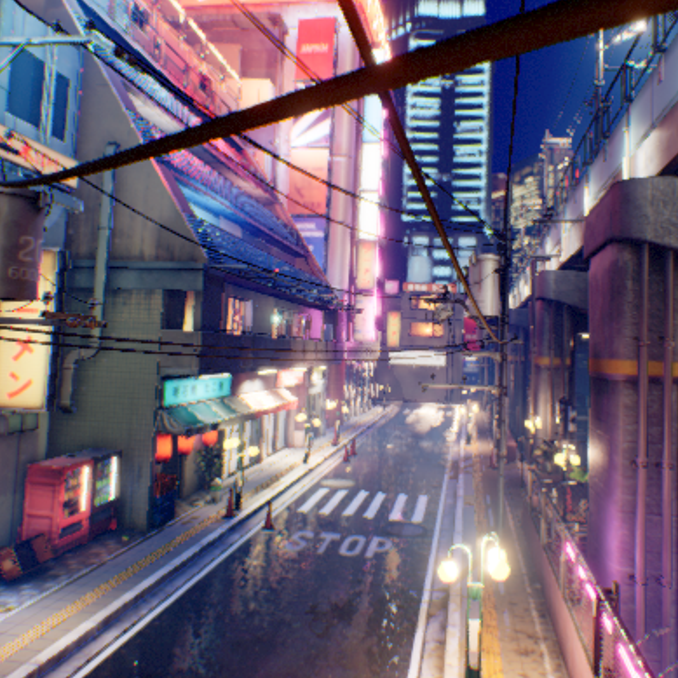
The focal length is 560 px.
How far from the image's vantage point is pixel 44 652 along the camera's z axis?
32.0 feet

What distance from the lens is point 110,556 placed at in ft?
45.6

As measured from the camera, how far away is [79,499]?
48.0 feet

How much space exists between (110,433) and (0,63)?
30.7 ft

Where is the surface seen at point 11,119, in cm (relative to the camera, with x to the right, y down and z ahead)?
(-716, -490, 1286)

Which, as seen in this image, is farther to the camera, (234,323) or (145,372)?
(234,323)

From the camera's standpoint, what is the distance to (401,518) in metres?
17.9

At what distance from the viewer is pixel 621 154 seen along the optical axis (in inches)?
574

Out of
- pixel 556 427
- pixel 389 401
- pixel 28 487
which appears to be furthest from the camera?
pixel 389 401

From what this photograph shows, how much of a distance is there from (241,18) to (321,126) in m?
8.88

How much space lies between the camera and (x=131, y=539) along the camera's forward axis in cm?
1517

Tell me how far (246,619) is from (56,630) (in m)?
3.24

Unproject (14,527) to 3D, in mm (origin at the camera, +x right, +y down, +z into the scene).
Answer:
(-7324, 4263, 13794)

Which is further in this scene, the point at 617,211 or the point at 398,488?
the point at 398,488

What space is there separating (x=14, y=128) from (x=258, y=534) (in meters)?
11.8

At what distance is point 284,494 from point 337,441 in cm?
957

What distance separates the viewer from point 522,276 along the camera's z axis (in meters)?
42.2

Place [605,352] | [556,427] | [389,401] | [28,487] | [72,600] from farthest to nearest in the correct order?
[389,401], [556,427], [28,487], [605,352], [72,600]

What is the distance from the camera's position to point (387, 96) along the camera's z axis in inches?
70.1

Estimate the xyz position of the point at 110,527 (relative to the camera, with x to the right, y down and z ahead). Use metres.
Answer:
(-5.93, 4.93, 15.69)

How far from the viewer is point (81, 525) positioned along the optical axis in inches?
573

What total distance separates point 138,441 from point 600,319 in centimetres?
1277

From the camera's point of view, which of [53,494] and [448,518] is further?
[448,518]
